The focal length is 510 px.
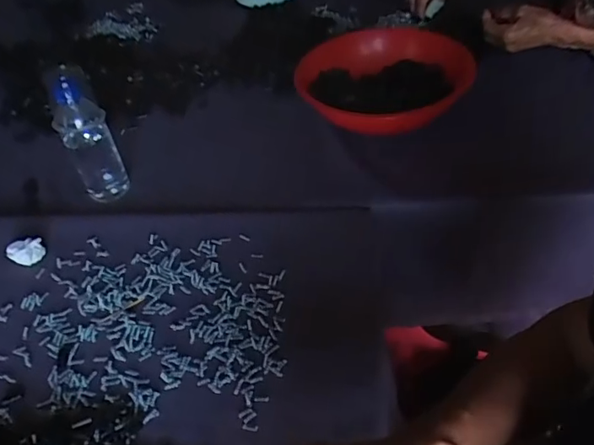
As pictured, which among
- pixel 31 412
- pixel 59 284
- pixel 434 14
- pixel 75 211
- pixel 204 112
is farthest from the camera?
pixel 434 14

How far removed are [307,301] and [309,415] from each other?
263 mm

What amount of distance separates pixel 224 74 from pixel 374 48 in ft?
1.091

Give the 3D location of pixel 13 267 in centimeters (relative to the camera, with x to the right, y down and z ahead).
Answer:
(-34.2, 5.5, 62.2)

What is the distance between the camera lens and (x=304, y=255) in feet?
2.238

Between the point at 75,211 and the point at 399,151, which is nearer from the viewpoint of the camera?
the point at 75,211

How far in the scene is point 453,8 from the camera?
975mm

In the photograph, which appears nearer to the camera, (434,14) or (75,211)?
(75,211)

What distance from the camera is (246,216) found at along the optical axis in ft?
2.174

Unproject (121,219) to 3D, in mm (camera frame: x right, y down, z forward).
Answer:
(-229, -4, 673)

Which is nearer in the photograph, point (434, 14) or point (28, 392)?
point (28, 392)

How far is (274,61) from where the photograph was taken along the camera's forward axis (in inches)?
38.07

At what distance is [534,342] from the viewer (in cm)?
40.6

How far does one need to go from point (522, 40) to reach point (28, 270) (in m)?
0.754

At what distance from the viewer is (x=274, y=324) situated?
53.3 cm

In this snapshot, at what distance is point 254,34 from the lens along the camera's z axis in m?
0.941

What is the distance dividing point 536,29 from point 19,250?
30.14 inches

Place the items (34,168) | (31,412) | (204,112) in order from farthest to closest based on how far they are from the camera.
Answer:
(204,112)
(34,168)
(31,412)

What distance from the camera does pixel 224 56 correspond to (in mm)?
972

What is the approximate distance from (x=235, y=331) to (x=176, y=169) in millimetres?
502

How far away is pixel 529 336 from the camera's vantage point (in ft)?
1.365

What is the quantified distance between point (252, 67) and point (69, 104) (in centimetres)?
43.0

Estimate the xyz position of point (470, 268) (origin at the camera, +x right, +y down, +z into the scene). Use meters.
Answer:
(0.245, 0.065, 0.726)
